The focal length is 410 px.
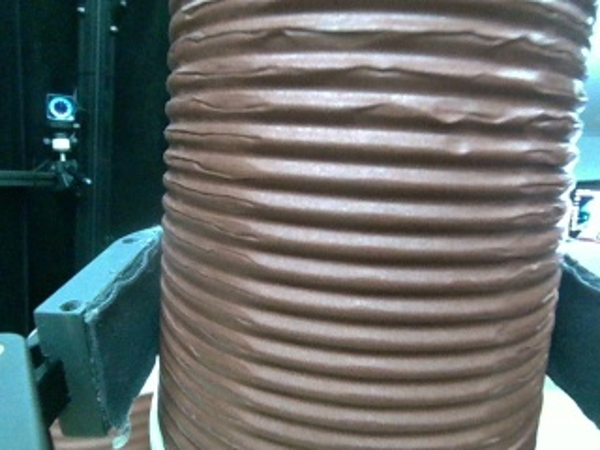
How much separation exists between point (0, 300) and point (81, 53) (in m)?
0.755

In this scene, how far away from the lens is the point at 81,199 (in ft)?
4.093

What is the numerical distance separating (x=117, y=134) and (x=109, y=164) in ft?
0.347

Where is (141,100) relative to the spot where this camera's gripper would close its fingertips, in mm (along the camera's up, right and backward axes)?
(407, -519, -1201)

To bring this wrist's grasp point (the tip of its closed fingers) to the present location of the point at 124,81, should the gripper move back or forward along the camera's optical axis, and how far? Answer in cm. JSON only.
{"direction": "forward", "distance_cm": 118.1}

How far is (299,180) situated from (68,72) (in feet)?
4.713

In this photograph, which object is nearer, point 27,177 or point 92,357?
point 92,357

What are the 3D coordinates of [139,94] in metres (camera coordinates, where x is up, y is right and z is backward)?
(0.418, -0.513, -1.309)

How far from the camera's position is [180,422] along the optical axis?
0.068m

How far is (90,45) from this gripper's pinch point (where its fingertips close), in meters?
1.405

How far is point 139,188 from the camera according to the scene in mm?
1337

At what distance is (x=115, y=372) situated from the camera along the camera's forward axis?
68mm

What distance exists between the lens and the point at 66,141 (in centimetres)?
118.5

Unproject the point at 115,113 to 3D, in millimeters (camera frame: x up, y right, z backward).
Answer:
(353, -583, -1292)

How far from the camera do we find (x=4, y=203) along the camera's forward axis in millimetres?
1068

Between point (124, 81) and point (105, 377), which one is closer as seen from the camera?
point (105, 377)

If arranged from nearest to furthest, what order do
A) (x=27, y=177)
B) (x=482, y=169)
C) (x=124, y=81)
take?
(x=482, y=169) → (x=27, y=177) → (x=124, y=81)

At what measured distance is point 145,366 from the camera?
0.255 ft

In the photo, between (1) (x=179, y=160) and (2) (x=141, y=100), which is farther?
(2) (x=141, y=100)

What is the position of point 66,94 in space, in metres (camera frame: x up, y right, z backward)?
(0.390, -0.697, -1.221)

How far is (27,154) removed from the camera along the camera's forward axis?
3.682 ft

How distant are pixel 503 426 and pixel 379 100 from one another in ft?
0.171

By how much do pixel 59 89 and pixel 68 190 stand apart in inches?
11.76

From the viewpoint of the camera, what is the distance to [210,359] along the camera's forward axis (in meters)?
0.061

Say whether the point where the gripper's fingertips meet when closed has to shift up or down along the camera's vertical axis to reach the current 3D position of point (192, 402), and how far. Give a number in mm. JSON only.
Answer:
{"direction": "down", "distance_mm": 22}

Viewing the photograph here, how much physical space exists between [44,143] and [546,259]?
136.2 cm

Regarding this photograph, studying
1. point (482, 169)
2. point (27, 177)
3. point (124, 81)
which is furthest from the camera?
point (124, 81)
